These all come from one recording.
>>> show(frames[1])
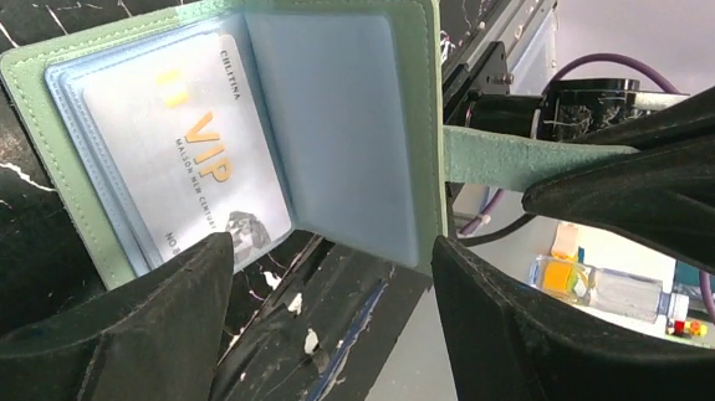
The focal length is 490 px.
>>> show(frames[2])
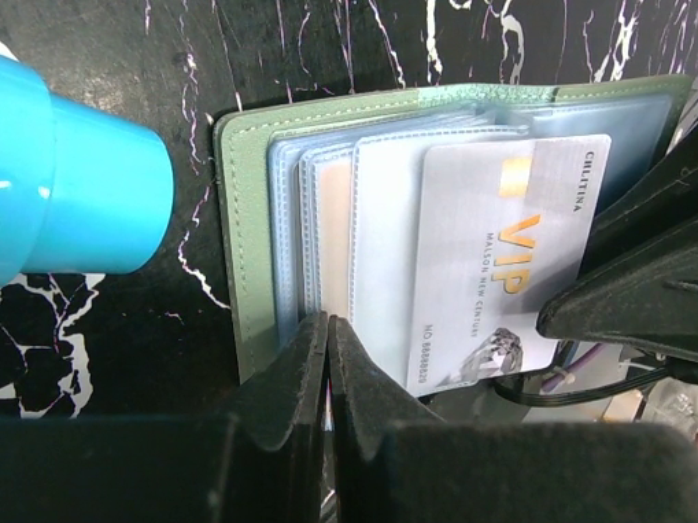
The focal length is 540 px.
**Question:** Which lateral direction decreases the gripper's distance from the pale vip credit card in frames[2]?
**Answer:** right

